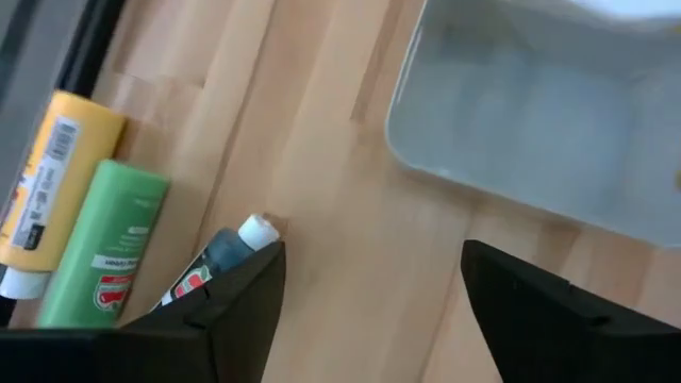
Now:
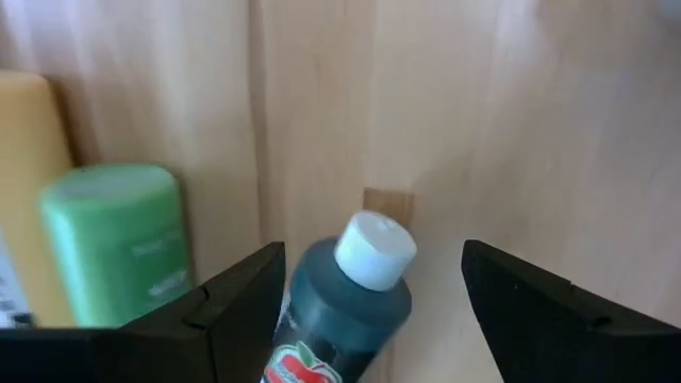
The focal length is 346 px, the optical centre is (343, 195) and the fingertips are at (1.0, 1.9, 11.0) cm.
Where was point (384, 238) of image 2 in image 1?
[264, 227]
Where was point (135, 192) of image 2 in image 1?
[149, 174]
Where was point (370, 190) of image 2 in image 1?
[267, 213]
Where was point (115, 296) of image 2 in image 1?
[110, 222]
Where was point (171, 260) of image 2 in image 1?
[145, 218]
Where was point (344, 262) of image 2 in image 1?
[241, 233]
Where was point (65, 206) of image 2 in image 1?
[114, 165]
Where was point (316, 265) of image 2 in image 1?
[228, 232]
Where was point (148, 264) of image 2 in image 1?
[135, 214]
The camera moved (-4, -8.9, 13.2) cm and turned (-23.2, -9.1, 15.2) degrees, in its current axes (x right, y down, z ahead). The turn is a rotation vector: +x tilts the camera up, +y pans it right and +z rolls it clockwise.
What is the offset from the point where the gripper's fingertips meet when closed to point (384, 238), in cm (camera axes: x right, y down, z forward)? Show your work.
Same point in image 1: (264, 227)
Lens distortion: small
Without the rotation = (264, 227) rotated by (23.2, 9.1, -15.2) degrees = (311, 99)
Shift in y = 99 - 238 = -139 px
Pixels from centre = 99 - 195 = -96 px
Depth = (focal length * move down - pixels from centre * move ahead) / shift = (346 * (-8.9) - (-96) * 13.2) / (-139) = (-3079.4 - (-1267.2)) / (-139) = -1812.2 / (-139) = 13.0 cm
Right of the camera = (x - centre x) * depth / focal length = (384 - 343) * 13.0 / 346 = 1.5 cm
Down from the camera = (y - centre y) * depth / focal length = (238 - 195) * 13.0 / 346 = 1.6 cm
From the fingertips = (right, down, depth) - fingertips = (1.5, 1.6, 13.0) - (1.0, 1.9, 11.0) = (0.5, -0.3, 2.0) cm
Between the fingers? no
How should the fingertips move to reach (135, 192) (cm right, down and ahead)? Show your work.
Same point in image 1: (149, 174)
Lens distortion: small
Without the rotation = (149, 174) rotated by (23.2, 9.1, -15.2) degrees = (186, 78)
Shift in y = 78 - 192 = -114 px
Pixels from centre = 78 - 195 = -117 px
Depth = (focal length * move down - pixels from centre * move ahead) / shift = (346 * (-8.9) - (-117) * 13.2) / (-114) = (-3079.4 - (-1544.4)) / (-114) = -1535 / (-114) = 13.5 cm
Right of the camera = (x - centre x) * depth / focal length = (135 - 343) * 13.5 / 346 = -8.1 cm
Down from the camera = (y - centre y) * depth / focal length = (192 - 195) * 13.5 / 346 = -0.1 cm
From the fingertips = (right, down, depth) - fingertips = (-8.1, -0.1, 13.5) - (1.0, 1.9, 11.0) = (-9.1, -2.0, 2.5) cm
Between the fingers? no
